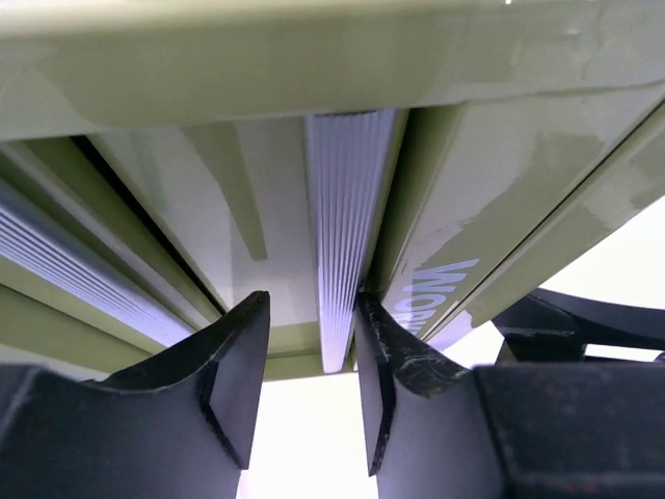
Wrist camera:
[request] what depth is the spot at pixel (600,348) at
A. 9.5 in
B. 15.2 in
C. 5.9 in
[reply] A.
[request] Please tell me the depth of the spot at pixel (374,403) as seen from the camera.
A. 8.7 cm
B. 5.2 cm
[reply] A.
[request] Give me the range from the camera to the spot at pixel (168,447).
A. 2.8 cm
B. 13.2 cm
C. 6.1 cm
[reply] C.
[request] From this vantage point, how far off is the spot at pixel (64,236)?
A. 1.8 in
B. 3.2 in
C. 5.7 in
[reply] B.
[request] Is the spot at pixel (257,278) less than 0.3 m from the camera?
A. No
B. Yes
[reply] B.
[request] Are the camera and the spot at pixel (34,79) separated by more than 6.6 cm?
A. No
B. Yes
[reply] A.
